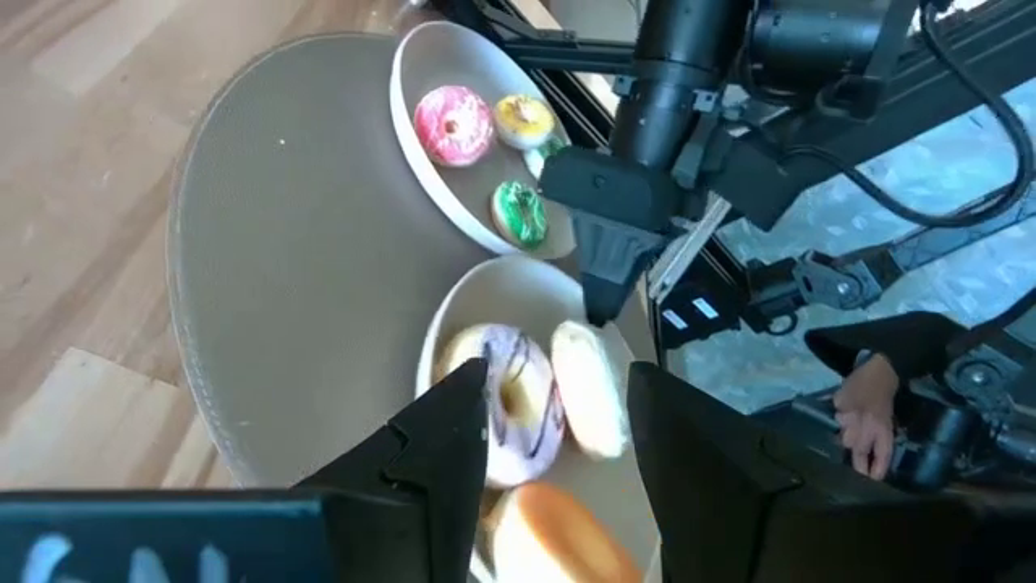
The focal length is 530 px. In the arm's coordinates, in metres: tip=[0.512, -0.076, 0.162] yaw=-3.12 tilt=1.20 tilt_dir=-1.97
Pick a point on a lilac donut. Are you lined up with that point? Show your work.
Lilac donut: pixel (523, 399)
Spot straight below the gripper: (244, 527)
Offset right in the picture ~ 0.105 m
Offset up in the picture ~ 0.078 m
Picture right, in the arm's axes = (cos(yaw), sin(yaw)) = (cos(-3.12), sin(-3.12)) = (-1.000, -0.022)
Picture up, in the arm's axes = (-sin(yaw), cos(yaw)) = (0.022, -1.000)
Move = offset right * picture right + offset up * picture up = 0.105 * (-1.000, -0.022) + 0.078 * (0.022, -1.000) = (-0.103, -0.080) m
Goal = tip + move = (0.512, -0.076) + (-0.103, -0.080) = (0.409, -0.156) m
Length of the move = sqrt((-0.103)**2 + (-0.080)**2) = 0.130 m
Lined up (within 0.02 m)? 0.130 >= 0.02, so no
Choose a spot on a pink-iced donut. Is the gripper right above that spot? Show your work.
Pink-iced donut: pixel (450, 114)
Spot straight below the gripper: (244, 527)
Offset right in the picture ~ 0.034 m
Offset up in the picture ~ 0.263 m
Picture right, in the arm's axes = (cos(yaw), sin(yaw)) = (cos(-3.12), sin(-3.12)) = (-1.000, -0.022)
Picture up, in the arm's axes = (-sin(yaw), cos(yaw)) = (0.022, -1.000)
Move = offset right * picture right + offset up * picture up = 0.034 * (-1.000, -0.022) + 0.263 * (0.022, -1.000) = (-0.028, -0.264) m
Goal = tip + move = (0.512, -0.076) + (-0.028, -0.264) = (0.484, -0.340) m
Length of the move = sqrt((-0.028)**2 + (-0.264)**2) = 0.265 m
Lined up (within 0.02 m)? 0.265 >= 0.02, so no
